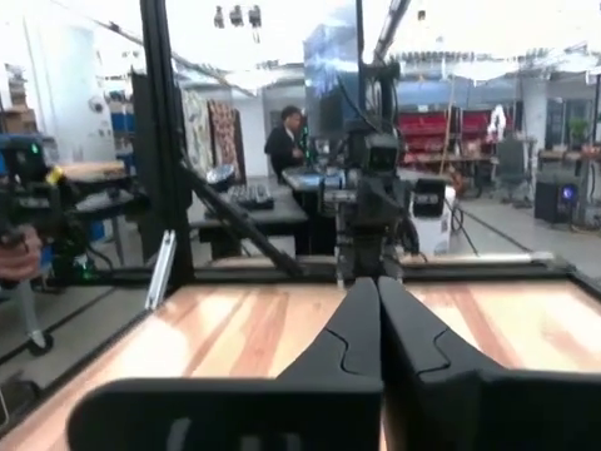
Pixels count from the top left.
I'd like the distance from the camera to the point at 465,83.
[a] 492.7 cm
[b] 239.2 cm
[a]
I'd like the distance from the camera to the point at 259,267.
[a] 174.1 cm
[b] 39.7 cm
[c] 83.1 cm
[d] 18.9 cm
[c]
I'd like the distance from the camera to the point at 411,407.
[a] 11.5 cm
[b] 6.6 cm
[b]
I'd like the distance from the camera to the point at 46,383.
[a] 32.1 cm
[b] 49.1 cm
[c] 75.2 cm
[b]
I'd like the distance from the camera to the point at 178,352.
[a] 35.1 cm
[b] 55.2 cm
[b]
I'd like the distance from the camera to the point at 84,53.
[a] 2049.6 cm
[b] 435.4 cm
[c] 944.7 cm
[b]
